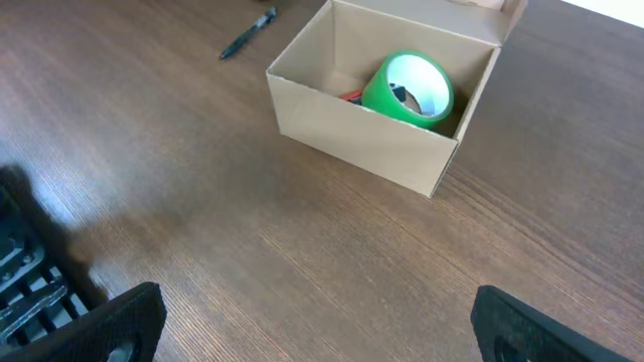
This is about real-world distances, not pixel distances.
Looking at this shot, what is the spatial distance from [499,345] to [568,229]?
32.2 centimetres

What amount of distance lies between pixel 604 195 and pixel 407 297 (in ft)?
0.804

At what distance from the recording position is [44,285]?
300 mm

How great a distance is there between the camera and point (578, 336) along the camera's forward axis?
0.210 feet

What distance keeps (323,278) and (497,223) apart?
0.187 meters

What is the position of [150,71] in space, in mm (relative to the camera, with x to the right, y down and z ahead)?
(-245, -157, 471)

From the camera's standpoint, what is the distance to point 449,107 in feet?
1.132

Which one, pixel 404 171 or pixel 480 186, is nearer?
pixel 404 171

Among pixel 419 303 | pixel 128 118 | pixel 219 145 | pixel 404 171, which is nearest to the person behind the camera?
pixel 419 303

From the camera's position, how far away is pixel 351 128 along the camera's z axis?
1.045ft

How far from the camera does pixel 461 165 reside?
371 mm

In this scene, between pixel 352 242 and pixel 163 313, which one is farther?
pixel 352 242

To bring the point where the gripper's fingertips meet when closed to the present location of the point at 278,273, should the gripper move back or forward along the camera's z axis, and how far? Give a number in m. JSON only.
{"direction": "forward", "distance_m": 0.224}

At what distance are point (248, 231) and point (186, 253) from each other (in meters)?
0.065

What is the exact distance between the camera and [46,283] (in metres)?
0.302

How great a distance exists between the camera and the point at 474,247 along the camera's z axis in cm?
32.3

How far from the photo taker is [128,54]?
493 millimetres

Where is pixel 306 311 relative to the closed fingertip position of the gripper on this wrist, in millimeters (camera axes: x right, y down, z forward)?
(-11, 86, 205)

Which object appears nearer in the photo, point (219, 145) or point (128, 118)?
point (219, 145)

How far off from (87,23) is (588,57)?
0.770 m

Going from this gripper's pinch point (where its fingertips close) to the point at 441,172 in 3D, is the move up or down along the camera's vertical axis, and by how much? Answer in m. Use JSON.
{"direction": "up", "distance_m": 0.042}

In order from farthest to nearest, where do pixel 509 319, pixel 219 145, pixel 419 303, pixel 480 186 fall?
pixel 219 145 > pixel 480 186 > pixel 419 303 > pixel 509 319

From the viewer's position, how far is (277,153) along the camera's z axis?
0.390 metres

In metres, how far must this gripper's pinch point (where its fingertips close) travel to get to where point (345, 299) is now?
0.224

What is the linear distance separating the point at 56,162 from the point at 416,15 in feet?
1.505

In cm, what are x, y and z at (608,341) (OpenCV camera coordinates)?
(24.8, 13.8, 27.8)

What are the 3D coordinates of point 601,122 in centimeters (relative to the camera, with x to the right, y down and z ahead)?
(34.3, -7.0, 39.3)
